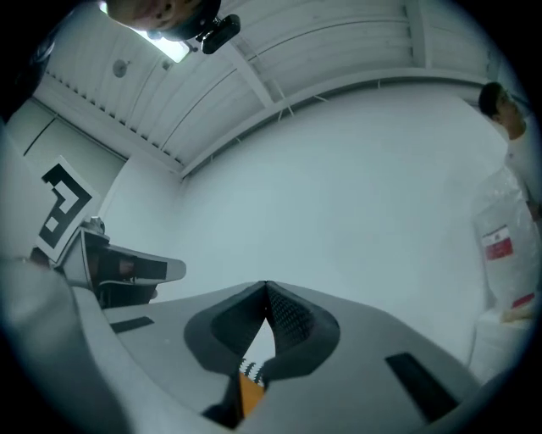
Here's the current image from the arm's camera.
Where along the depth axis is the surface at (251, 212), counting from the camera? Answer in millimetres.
866 mm.
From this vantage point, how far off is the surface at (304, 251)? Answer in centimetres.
58 cm.
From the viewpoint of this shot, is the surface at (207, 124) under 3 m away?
Yes.
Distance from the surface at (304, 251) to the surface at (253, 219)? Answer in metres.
0.40 m.
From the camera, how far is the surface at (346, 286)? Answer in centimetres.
43 cm.
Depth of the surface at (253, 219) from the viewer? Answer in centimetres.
83 cm.
